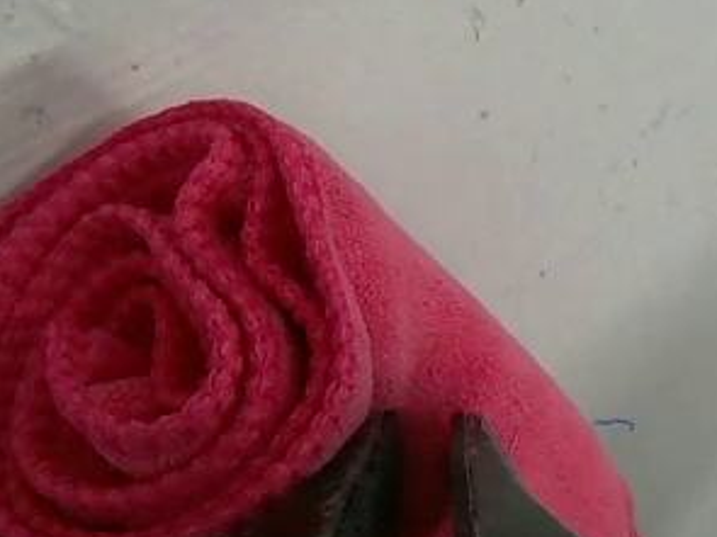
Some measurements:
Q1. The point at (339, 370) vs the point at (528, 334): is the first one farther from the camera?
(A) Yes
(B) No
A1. B

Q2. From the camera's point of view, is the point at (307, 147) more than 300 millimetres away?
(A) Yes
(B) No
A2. B

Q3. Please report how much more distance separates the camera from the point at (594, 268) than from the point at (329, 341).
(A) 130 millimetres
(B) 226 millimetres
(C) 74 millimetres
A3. A

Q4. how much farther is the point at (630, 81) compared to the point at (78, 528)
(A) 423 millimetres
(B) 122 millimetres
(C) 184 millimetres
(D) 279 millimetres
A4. B

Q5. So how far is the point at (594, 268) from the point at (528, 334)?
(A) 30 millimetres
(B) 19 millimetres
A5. A

